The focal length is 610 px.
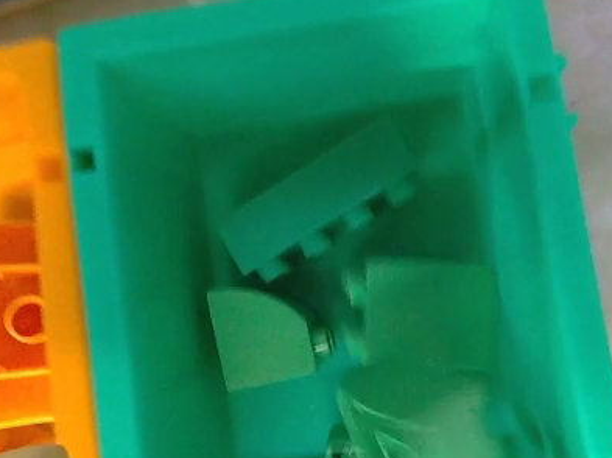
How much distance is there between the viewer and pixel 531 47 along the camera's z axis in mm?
139

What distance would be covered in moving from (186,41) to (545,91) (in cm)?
8.9

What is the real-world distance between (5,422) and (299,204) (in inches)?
4.28

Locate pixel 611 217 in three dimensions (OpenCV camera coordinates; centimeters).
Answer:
(10.7, -0.4, 20.7)

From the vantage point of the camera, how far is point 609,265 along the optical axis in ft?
0.674

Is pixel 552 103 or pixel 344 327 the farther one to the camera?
pixel 344 327

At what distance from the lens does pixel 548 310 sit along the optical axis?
0.141m

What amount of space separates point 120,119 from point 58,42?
24mm

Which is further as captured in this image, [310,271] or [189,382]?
[310,271]

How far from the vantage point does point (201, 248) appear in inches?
8.39

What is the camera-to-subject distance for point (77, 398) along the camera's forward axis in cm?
14.9

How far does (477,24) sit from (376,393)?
0.331 feet

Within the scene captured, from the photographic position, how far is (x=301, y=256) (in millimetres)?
198

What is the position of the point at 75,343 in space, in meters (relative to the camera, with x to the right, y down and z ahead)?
(-0.056, 0.028, 0.150)

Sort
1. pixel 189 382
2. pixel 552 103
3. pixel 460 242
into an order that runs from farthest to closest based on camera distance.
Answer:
pixel 460 242 → pixel 189 382 → pixel 552 103

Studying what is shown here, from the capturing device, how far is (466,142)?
0.212 m

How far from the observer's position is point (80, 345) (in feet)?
0.491

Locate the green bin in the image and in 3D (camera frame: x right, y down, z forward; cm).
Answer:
(298, 13), at (-0.2, -5.3, 15.1)
